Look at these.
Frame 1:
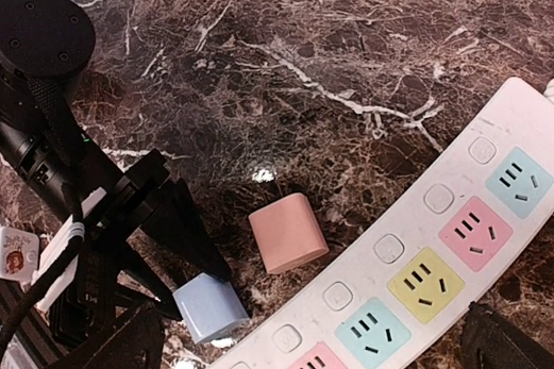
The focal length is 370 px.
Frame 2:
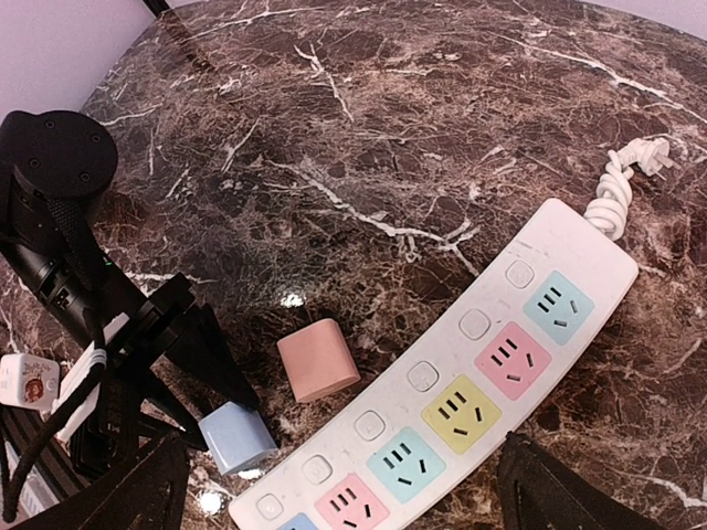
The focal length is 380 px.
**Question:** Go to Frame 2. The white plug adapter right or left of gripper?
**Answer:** Left.

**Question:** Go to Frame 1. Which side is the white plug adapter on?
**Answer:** Left.

